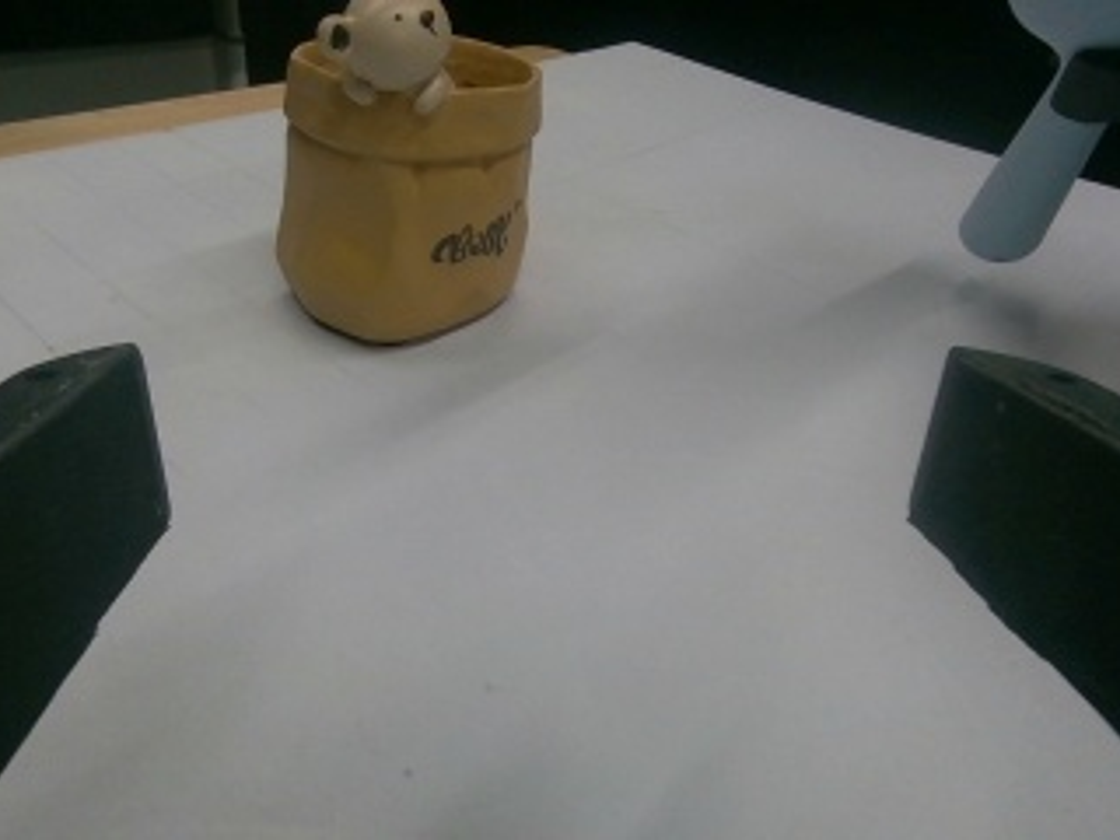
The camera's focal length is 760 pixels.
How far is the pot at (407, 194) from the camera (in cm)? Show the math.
Physical span ≈ 7.3 cm
Edge pixels: (285, 165), (526, 178)
Span in the image = √((526 - 285)² + (178 - 165)²) = 241 px
Distance = focal length × physical span / span in the image = 760 × 7.3 / 241 = 23.0 cm
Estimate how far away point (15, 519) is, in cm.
6.3
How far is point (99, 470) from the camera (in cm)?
7.4
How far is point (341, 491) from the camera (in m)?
0.19
